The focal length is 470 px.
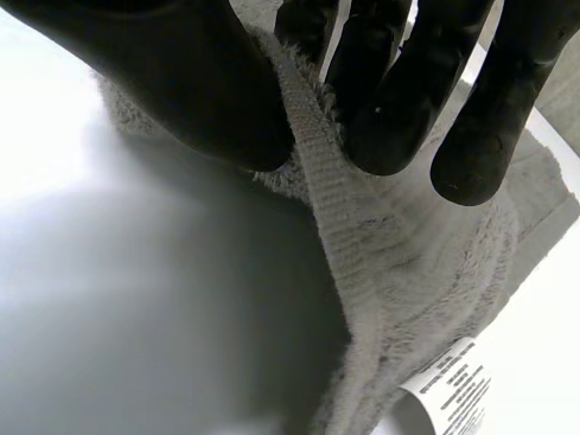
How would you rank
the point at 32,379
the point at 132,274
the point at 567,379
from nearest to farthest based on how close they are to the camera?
the point at 32,379 → the point at 132,274 → the point at 567,379

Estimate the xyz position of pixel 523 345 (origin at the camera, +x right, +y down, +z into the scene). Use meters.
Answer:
(0.124, 0.068, 0.241)

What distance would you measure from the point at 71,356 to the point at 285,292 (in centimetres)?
7.1

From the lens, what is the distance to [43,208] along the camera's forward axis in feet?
0.47

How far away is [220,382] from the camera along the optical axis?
0.455 feet

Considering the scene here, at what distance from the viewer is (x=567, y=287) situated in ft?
1.03

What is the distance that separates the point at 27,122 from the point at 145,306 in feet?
0.24

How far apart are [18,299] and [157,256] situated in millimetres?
39

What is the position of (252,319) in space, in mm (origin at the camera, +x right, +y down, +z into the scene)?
(-12, 33, 155)

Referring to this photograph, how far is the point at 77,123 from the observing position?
0.544 ft

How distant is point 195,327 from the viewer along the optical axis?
0.14 m

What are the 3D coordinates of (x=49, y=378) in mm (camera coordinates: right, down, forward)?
(-59, 40, 119)

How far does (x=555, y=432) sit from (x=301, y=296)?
147mm

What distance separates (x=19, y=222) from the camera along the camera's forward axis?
5.40 inches

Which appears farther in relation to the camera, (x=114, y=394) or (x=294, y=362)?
(x=294, y=362)

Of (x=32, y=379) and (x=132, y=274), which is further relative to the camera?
(x=132, y=274)

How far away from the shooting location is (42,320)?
0.13m

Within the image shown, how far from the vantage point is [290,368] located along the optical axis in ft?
0.50

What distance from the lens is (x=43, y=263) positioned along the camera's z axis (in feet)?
0.44

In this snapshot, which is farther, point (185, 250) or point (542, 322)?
point (542, 322)

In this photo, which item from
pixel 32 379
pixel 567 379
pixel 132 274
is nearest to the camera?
pixel 32 379

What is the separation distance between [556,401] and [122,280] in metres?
0.22

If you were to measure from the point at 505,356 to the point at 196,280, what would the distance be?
164 millimetres
